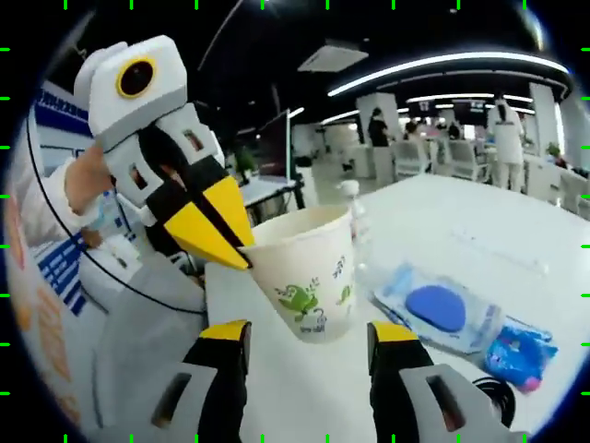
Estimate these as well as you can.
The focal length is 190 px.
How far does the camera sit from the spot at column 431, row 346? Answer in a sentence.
The range from the camera to the spot at column 431, row 346 is 18.9 cm.

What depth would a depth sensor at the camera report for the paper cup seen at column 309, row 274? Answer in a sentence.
Along the camera's viewing axis, the paper cup seen at column 309, row 274 is 9.2 cm out.

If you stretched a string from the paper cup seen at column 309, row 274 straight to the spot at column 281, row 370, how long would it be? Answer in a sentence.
The direct distance between the paper cup seen at column 309, row 274 and the spot at column 281, row 370 works out to 22.0 cm.

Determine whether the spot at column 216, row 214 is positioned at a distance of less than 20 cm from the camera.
yep

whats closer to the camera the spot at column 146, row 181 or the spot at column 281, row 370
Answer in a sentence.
Out of the spot at column 146, row 181 and the spot at column 281, row 370, closest to the camera is the spot at column 146, row 181.

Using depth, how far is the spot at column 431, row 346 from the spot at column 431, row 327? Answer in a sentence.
Taking depth into account, the spot at column 431, row 346 and the spot at column 431, row 327 are 3.0 cm apart.

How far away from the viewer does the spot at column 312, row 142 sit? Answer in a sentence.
Measured from the camera, the spot at column 312, row 142 is 513.0 cm away.

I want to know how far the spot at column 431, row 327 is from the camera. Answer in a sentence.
In this image, the depth of the spot at column 431, row 327 is roughly 21.0 cm.

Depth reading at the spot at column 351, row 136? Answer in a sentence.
From the viewpoint of this photo, the spot at column 351, row 136 is 459.5 cm away.

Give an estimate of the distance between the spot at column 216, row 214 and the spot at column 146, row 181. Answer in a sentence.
The spot at column 216, row 214 and the spot at column 146, row 181 are 5.1 cm apart.

